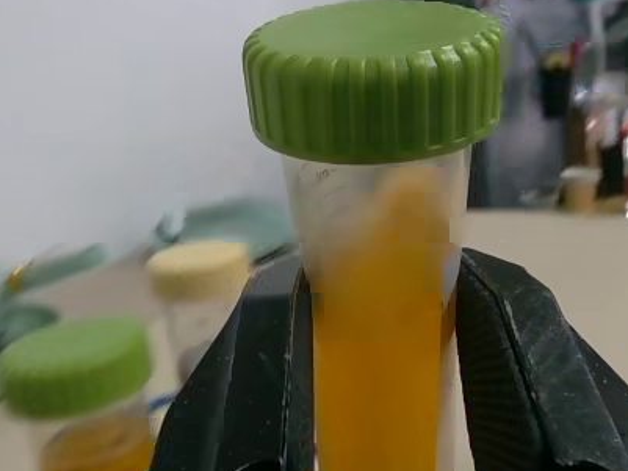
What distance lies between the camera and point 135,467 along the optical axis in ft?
0.490

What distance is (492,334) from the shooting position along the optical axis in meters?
0.075

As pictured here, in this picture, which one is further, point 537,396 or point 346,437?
point 346,437

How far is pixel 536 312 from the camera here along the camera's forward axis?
0.075 metres

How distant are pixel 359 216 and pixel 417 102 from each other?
0.018m

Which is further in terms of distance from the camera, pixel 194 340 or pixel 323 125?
pixel 194 340

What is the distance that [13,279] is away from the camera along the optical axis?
1.401ft

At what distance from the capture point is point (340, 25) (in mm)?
80

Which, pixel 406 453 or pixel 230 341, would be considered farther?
pixel 406 453

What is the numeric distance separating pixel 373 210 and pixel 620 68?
8.2 centimetres

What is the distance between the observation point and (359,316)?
0.288 ft

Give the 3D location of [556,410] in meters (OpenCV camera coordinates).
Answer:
(0.024, 0.017, 0.061)

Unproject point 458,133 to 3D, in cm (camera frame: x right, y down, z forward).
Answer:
(1.7, -1.2, 7.2)

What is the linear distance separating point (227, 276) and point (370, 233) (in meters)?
0.132

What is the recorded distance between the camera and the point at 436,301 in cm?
8.6

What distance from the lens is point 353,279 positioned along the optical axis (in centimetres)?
8.4

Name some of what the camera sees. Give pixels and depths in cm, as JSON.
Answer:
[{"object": "yellow-orange tube", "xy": [379, 360], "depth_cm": 9.0}]

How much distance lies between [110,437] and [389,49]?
11.5 centimetres
